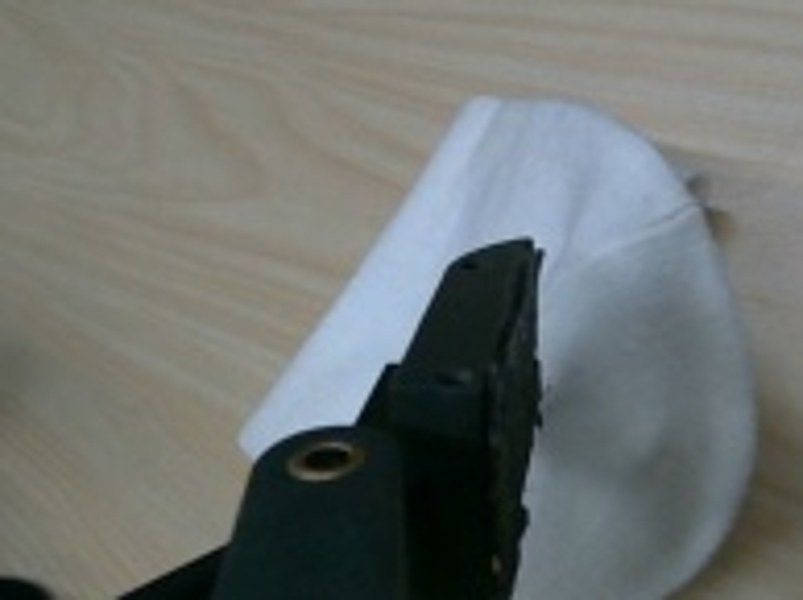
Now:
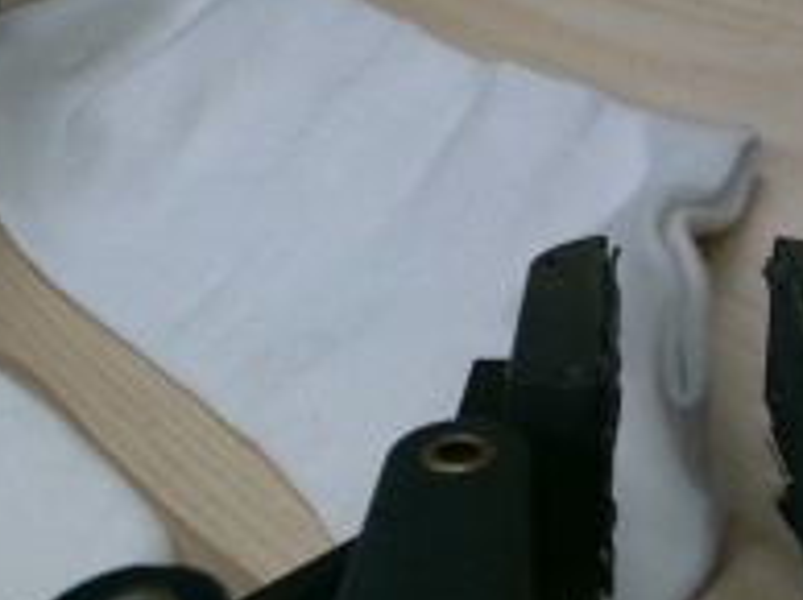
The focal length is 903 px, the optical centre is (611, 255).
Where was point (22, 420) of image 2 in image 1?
out of view
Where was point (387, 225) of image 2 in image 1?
hidden
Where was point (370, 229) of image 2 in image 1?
hidden
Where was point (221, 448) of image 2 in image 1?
out of view
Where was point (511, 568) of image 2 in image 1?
on the gripper
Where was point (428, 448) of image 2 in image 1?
on the gripper
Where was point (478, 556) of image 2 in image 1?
on the gripper
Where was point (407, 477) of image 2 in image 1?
on the gripper
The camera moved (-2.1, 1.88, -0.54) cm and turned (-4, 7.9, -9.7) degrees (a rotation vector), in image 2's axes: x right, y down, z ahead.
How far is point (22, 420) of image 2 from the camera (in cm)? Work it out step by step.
Same point in image 1: out of view, so can't triangulate
Estimated depth ≈ 15.8 cm
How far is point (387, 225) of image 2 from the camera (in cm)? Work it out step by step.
Same point in image 1: hidden, so can't triangulate
Estimated depth ≈ 16.2 cm
